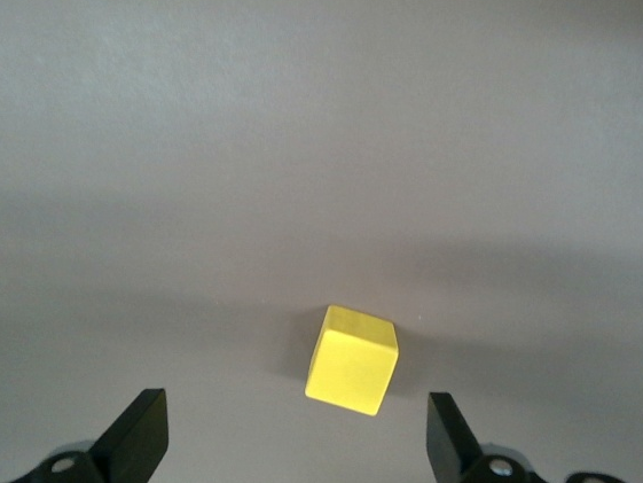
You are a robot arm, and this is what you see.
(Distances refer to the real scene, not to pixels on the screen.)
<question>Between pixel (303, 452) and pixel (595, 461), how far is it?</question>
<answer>I get 8.9 in.</answer>
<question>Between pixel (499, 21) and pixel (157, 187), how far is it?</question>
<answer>I get 10.1 in.</answer>
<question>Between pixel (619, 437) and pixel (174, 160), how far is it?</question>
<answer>I get 15.2 in.</answer>
